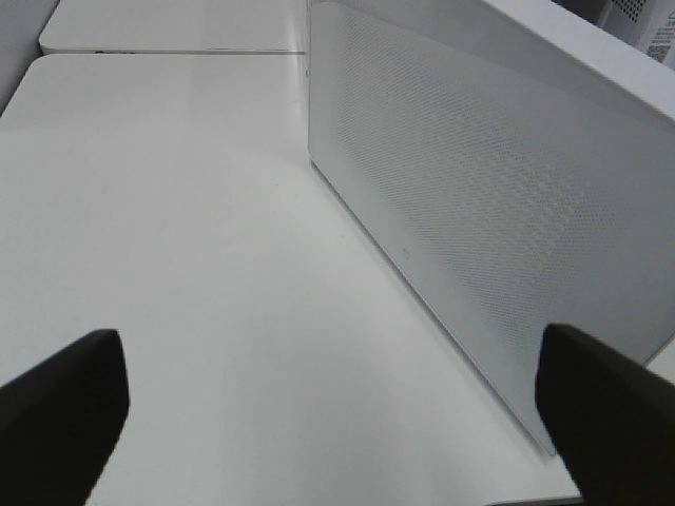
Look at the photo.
**Question:** Please report the distance between the lens and pixel (262, 426).
A: 58.0 cm B: 21.2 cm C: 12.8 cm D: 35.1 cm
**Answer:** D

**Question:** How much larger is the depth of pixel (277, 199) than that of pixel (231, 459)?
A: 16.0 cm B: 10.7 cm
**Answer:** A

**Question:** Not the pixel distance, the real one: how far is pixel (277, 199) from pixel (167, 75)?
A: 26.0 cm B: 37.2 cm
**Answer:** A

**Question:** Does pixel (167, 75) or pixel (30, 178) sit farther from the camera?
A: pixel (167, 75) B: pixel (30, 178)
**Answer:** A

**Question:** From where this photo was taken, how far away is pixel (199, 425)?
A: 71.4 cm B: 35.1 cm
**Answer:** B

